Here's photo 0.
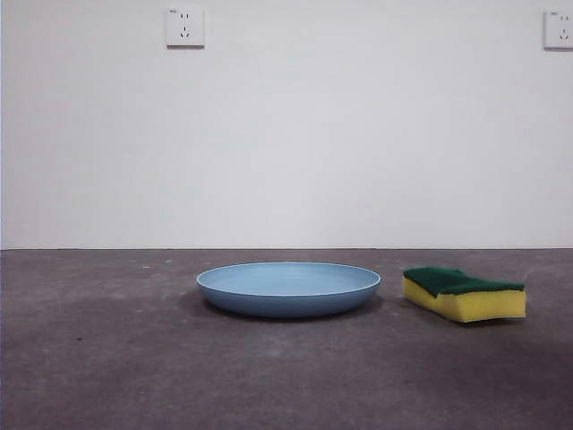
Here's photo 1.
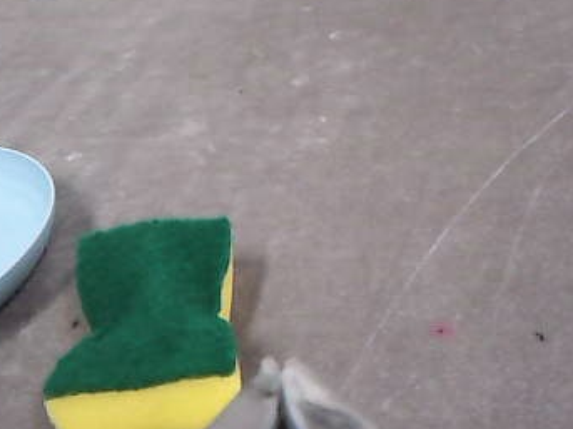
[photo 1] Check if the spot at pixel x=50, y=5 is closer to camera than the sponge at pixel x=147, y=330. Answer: No
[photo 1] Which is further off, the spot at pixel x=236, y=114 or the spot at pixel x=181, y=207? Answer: spot at pixel x=236, y=114
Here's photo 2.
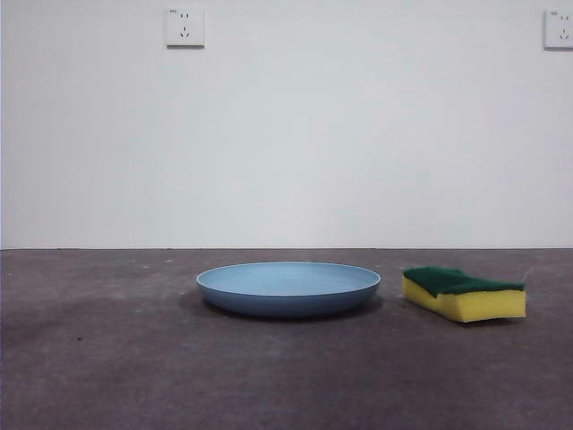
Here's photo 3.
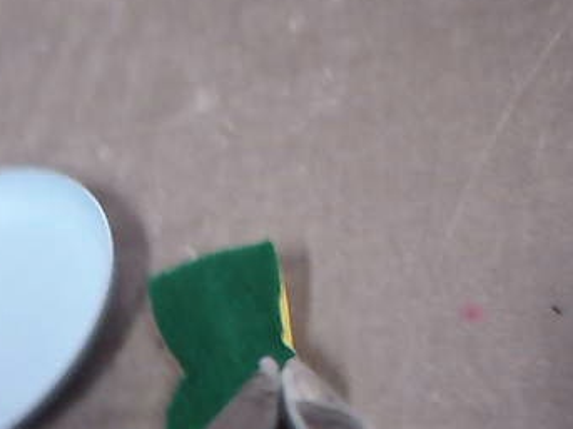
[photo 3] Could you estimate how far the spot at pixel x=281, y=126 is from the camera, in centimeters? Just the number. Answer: 46.7
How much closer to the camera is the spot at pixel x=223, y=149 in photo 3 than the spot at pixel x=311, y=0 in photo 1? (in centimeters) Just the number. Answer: 19.0
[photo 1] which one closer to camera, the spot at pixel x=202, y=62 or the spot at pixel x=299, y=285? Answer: spot at pixel x=299, y=285
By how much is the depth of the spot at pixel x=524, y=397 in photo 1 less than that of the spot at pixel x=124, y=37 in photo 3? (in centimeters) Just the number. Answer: 31.1
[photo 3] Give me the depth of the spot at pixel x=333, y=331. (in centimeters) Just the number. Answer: 36.6
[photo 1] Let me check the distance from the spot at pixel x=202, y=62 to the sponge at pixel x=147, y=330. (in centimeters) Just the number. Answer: 34.4
